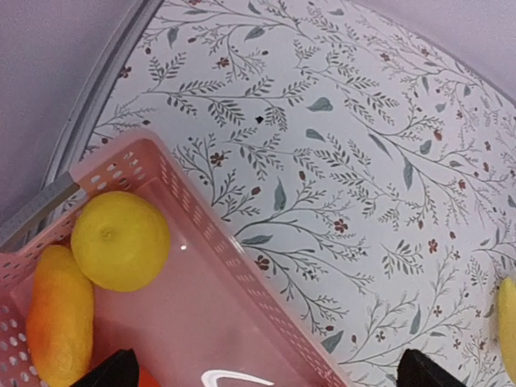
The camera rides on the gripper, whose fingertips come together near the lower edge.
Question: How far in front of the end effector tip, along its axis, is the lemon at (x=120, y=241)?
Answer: 10 centimetres

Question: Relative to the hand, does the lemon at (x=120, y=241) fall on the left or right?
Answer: Left

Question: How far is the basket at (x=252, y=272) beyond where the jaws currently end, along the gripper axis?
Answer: 10 centimetres

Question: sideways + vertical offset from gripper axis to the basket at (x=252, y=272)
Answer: Left: 1 centimetre, down: 3 centimetres

